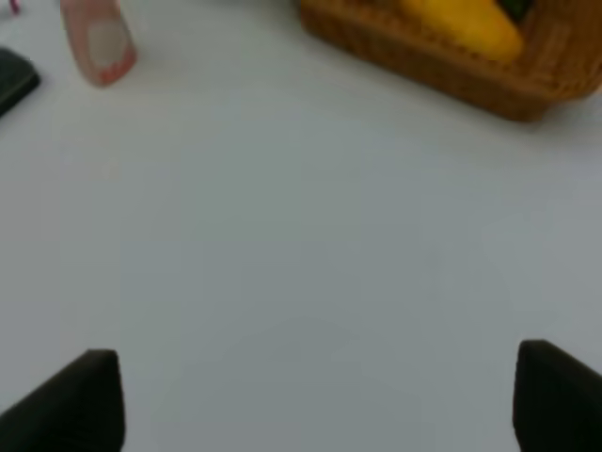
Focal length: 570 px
From the viewpoint of this photo, the point at (544, 429) is 11.8 cm away.
The straight-line distance between the point at (103, 147) and the point at (583, 186) is 39.3 cm.
The point at (583, 186) has a depth from the camera of 47.4 cm.
From the camera's viewpoint, the closer of the point at (580, 435) and the point at (312, 100) is the point at (580, 435).
From the lens, the point at (402, 116) is about 50.2 cm away.
The z-distance from the camera to the point at (164, 159) is 46.4 cm.
Going straight from the point at (544, 429) to the point at (580, 435) covers 1.1 cm.
The z-distance from the camera to the point at (103, 147) is 46.8 cm.
